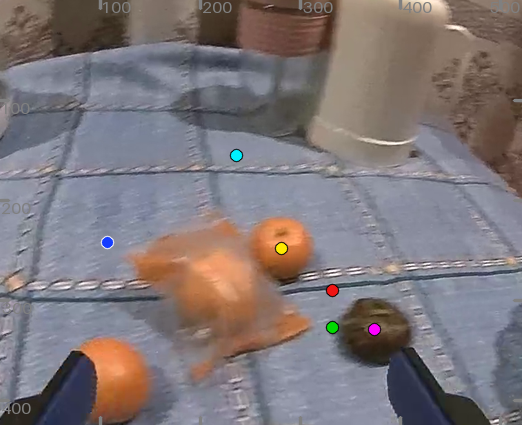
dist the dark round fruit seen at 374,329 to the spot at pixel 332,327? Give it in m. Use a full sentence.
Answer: The vector from the dark round fruit seen at 374,329 to the spot at pixel 332,327 has a length of 0.030 meters.
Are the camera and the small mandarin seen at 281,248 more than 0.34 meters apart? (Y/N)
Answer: N.
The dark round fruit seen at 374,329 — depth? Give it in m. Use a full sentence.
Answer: The camera depth at the dark round fruit seen at 374,329 is 0.224 meters.
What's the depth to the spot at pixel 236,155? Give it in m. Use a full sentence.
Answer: Seen from the camera, the spot at pixel 236,155 lies at a depth of 0.388 meters.
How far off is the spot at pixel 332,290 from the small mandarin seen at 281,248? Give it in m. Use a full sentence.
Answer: The vector from the small mandarin seen at 281,248 to the spot at pixel 332,290 has a length of 0.045 meters.
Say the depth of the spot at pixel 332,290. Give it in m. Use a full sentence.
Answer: The spot at pixel 332,290 lies at roughly 0.269 meters from the camera.
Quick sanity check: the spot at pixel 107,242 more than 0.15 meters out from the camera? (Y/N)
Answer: Y.
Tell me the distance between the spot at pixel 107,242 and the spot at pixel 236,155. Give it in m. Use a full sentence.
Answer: A straight line from the spot at pixel 107,242 to the spot at pixel 236,155 would be 0.159 meters long.
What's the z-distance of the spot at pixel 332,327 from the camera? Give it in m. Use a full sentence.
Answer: In camera coordinates, the spot at pixel 332,327 has a depth of 0.245 meters.
